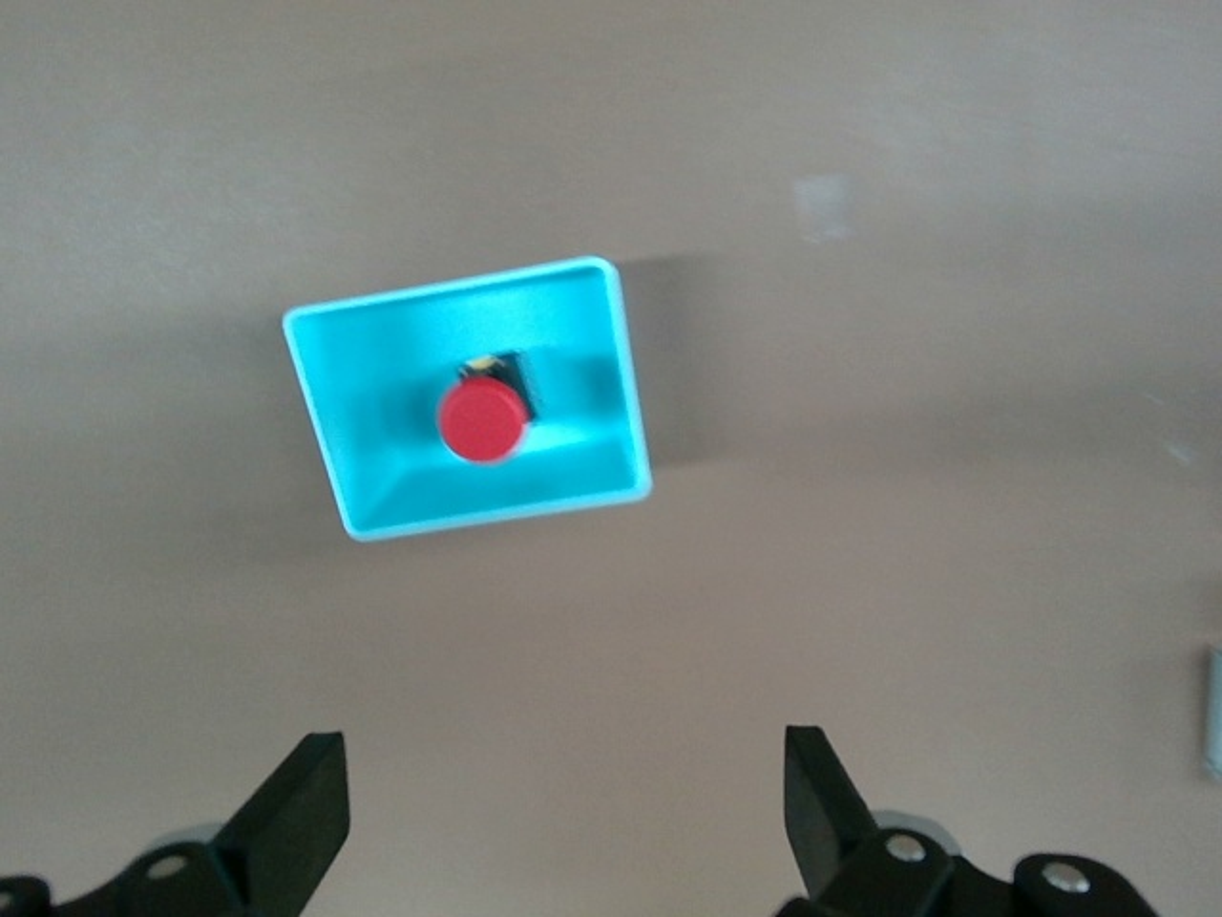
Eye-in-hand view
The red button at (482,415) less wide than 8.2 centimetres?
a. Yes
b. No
a

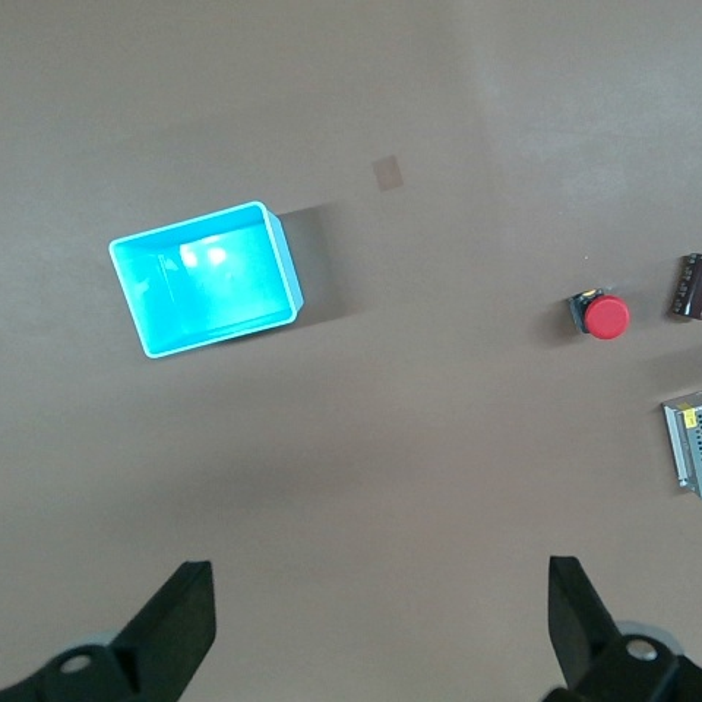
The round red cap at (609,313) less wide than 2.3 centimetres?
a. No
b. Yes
a

